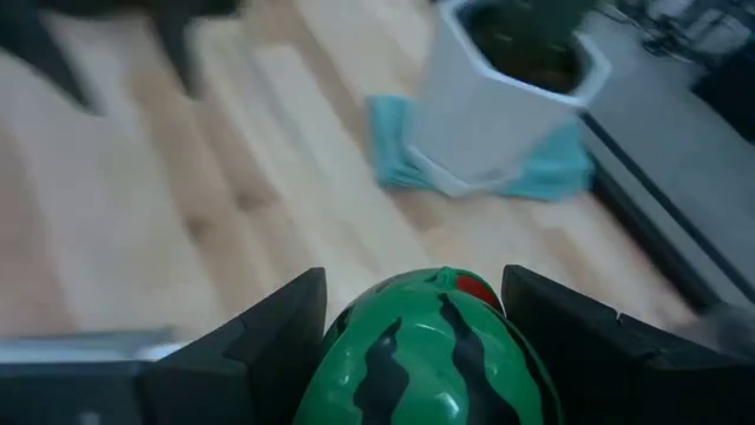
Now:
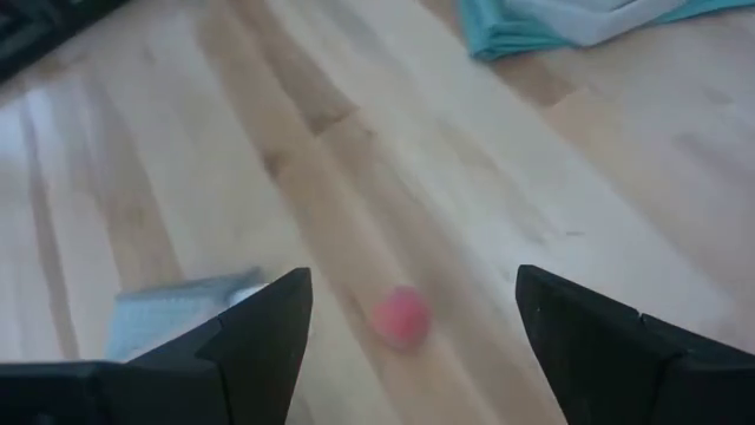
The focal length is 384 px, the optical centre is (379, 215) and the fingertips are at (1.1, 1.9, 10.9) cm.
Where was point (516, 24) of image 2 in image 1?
[408, 169]
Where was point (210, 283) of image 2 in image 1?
[117, 337]
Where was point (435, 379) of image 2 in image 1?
out of view
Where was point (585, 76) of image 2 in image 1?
[448, 217]
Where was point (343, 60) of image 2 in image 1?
[275, 152]
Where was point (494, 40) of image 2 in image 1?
[392, 175]
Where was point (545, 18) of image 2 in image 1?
[428, 172]
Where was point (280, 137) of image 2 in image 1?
[205, 206]
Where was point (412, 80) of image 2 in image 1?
[328, 186]
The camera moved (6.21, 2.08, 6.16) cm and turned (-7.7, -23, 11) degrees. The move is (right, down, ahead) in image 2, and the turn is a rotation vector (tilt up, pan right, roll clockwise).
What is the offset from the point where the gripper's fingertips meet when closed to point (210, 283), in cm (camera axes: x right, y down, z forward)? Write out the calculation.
Match in image 1: (117, 337)
Lens distortion: small
With the camera's turn undone = (117, 337) rotated by (7.7, 23, -11) degrees = (324, 294)
Shift in x = 324 - 210 = 114 px
Pixels from centre = 324 - 379 = -55 px
Depth = (focal length * move right - pixels from centre * move ahead) / shift = (384 * 6.21 - (-55) * 6.16) / 114 = (2384.64 - (-338.8)) / 114 = 2723.44 / 114 = 23.9 cm
Right of the camera = (x - centre x) * depth / focal length = (210 - 379) * 23.9 / 384 = -10.5 cm
Down from the camera = (y - centre y) * depth / focal length = (283 - 215) * 23.9 / 384 = 4.2 cm
From the fingertips = (right, down, depth) - fingertips = (-10.5, 4.2, 23.9) - (1.1, 1.9, 10.9) = (-11.6, 2.3, 13.0) cm
Between the fingers? no
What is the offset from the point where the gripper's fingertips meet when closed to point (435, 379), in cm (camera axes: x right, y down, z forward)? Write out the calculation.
Match in image 1: out of view, so can't triangulate
Depth by eye ~ 21.0 cm
Right of the camera = (x - centre x) * depth / focal length = (435 - 379) * 21.0 / 384 = 3.1 cm
Down from the camera = (y - centre y) * depth / focal length = (379 - 215) * 21.0 / 384 = 9.0 cm
From the fingertips = (right, down, depth) - fingertips = (3.1, 9.0, 21.0) - (1.1, 1.9, 10.9) = (2.0, 7.1, 10.1) cm
Between the fingers? no
